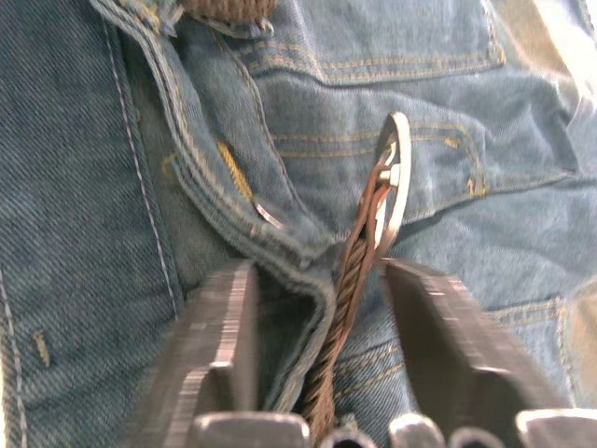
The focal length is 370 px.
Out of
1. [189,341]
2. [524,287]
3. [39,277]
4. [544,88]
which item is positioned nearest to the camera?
[189,341]

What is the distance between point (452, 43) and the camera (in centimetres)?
20.0

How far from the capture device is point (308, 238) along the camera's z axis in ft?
0.306

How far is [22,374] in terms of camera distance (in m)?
0.081

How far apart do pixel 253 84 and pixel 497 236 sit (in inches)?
5.51

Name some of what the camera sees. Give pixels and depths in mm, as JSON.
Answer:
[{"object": "silver buckle", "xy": [396, 178], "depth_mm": 100}]

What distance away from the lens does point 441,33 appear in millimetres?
195

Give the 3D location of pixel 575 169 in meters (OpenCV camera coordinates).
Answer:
(0.177, -0.036, 0.235)

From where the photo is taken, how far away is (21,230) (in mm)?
87

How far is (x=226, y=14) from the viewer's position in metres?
0.113

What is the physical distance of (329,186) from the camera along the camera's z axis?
133 millimetres

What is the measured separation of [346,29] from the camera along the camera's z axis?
15.7cm

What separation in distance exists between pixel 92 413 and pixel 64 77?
0.287 ft

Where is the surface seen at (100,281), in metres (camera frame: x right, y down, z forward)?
(-0.051, 0.014, 0.092)

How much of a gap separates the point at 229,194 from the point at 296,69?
0.195 feet

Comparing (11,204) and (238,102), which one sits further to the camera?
(238,102)

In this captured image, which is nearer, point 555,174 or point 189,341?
point 189,341

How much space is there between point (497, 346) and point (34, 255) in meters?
0.101
